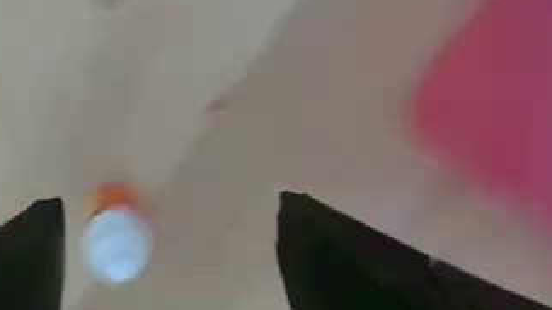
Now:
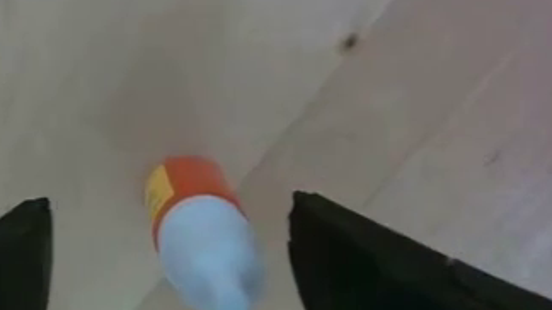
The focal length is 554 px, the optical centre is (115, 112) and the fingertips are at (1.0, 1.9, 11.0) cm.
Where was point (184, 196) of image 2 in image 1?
[102, 210]
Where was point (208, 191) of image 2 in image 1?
[118, 206]
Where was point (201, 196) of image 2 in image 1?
[112, 210]
